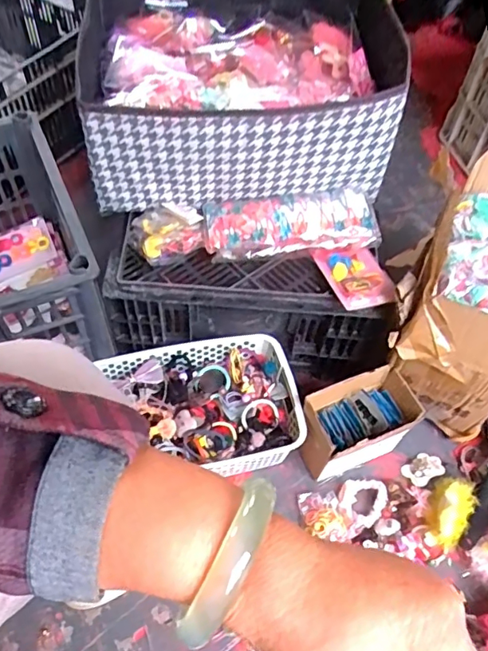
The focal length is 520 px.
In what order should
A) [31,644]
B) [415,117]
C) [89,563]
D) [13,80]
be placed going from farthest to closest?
[415,117]
[13,80]
[31,644]
[89,563]

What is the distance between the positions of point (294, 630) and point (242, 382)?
0.610m

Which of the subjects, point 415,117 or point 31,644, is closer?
point 31,644

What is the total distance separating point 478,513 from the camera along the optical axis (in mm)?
720

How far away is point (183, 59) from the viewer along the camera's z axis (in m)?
0.761

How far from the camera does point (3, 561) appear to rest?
19.2 cm

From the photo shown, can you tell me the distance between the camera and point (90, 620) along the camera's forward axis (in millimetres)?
626

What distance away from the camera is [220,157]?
2.309ft

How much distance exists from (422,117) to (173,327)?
82.5cm

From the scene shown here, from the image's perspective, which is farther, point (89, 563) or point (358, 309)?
point (358, 309)

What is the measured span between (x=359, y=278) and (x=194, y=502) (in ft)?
1.882

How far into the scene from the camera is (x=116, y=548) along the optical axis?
0.189 metres

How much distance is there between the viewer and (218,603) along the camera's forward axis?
17.9cm

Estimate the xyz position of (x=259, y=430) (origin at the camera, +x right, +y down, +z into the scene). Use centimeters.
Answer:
(2.2, 15.3, 73.7)

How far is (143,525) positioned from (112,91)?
681 mm

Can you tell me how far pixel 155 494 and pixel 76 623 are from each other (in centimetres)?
56.7

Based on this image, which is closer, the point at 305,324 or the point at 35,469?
the point at 35,469

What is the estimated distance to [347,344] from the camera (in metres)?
0.793

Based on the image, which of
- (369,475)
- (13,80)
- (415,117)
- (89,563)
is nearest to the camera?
(89,563)

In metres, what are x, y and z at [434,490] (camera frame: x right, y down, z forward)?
(0.276, 0.241, 0.749)

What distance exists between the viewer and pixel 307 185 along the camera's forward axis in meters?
0.770

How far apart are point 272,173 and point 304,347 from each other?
258mm

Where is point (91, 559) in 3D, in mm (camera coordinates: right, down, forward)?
(-59, 91, 187)
